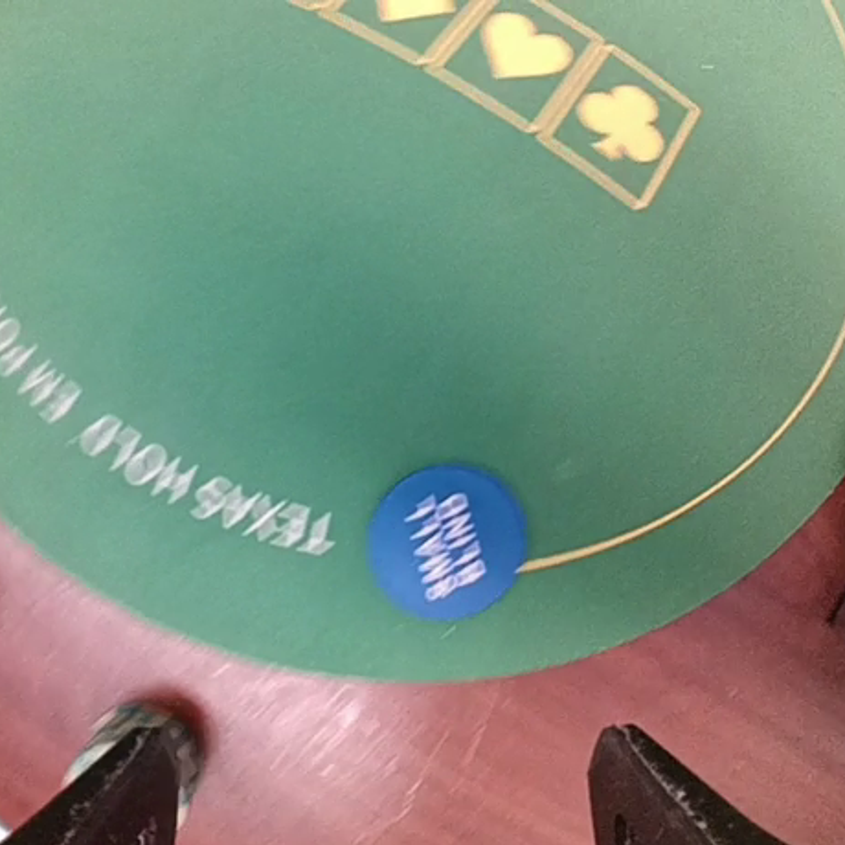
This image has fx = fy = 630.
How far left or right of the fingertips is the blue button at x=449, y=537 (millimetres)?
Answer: right 21 mm
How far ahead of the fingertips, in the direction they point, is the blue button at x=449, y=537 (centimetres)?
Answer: 9.8 cm
